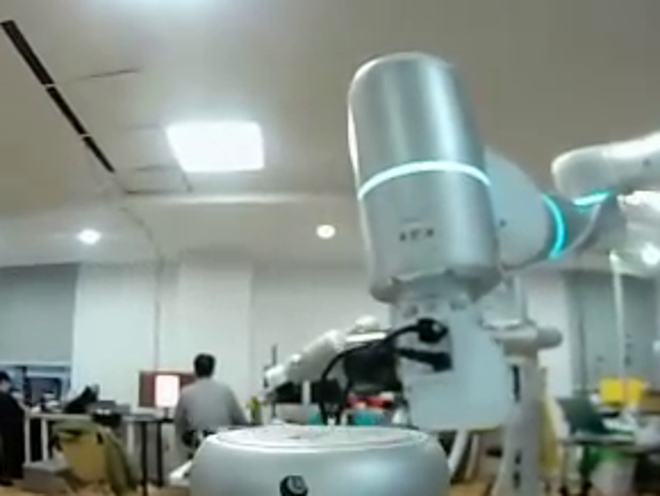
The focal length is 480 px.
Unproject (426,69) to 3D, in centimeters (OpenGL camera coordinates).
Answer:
(7.3, 14.1, -35.2)

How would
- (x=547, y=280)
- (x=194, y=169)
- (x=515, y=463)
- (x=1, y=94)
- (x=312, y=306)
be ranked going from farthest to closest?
(x=312, y=306)
(x=547, y=280)
(x=194, y=169)
(x=1, y=94)
(x=515, y=463)

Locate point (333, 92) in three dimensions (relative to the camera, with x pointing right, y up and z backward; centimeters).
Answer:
(2.0, 92.6, -274.6)

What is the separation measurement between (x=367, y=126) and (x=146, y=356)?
481.5 centimetres

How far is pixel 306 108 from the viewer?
2898mm

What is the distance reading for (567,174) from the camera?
704 mm

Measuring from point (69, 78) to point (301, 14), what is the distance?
4.312 ft

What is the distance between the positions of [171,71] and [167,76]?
2.00 inches

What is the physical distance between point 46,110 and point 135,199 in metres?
1.383

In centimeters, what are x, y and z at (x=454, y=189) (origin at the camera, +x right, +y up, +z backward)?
(8.3, 4.1, -31.7)

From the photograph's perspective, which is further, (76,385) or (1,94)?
(76,385)

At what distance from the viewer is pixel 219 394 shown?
3.638 metres

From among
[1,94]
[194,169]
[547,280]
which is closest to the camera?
[1,94]

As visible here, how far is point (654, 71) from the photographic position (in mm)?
2172

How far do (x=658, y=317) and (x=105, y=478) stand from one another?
5.365m

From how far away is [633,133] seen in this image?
2801mm

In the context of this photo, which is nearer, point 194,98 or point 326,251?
point 194,98

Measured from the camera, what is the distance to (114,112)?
2.722 m

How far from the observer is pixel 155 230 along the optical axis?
4.455 metres

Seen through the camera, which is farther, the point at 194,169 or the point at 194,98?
the point at 194,169

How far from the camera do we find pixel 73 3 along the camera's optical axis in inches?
70.53

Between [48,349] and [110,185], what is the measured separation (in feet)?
7.221

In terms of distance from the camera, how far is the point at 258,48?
2343mm
